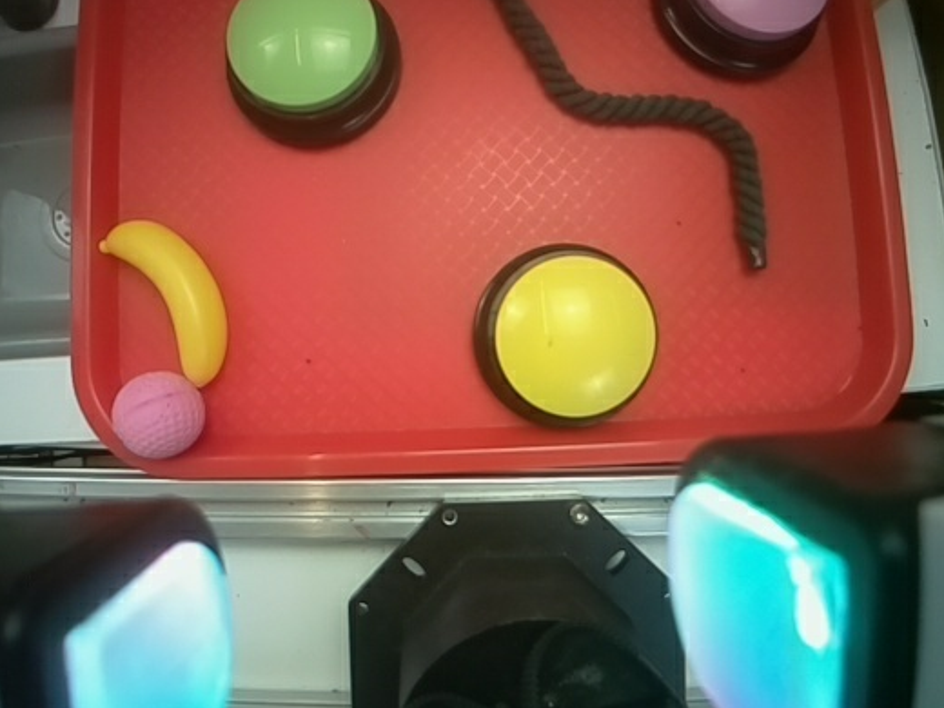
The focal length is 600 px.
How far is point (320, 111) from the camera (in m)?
0.281
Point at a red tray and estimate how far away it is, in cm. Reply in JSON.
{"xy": [451, 422], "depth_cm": 29.4}
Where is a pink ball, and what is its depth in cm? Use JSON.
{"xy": [160, 414], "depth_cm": 27.1}
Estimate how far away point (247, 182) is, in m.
0.302
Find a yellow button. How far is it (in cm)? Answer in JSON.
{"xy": [570, 336], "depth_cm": 26.2}
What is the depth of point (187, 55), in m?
0.306
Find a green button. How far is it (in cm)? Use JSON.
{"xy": [309, 49], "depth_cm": 27.3}
